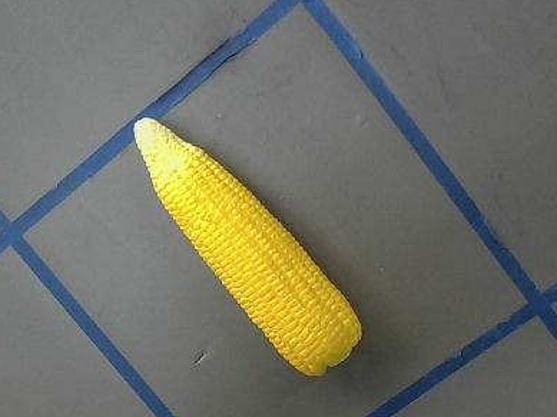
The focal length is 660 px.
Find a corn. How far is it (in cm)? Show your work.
Position in the image: (261, 264)
Endpoints: (138, 120), (341, 359)
Size in pixels = √((341 - 138)² + (359 - 120)²) = 314 px
True size ≈ 18.3 cm
Distance = focal length × true size / size in pixels = 660 × 18.3 / 314 = 38.5 cm
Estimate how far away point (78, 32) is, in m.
0.401
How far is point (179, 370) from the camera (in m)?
0.438
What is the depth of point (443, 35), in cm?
39.0
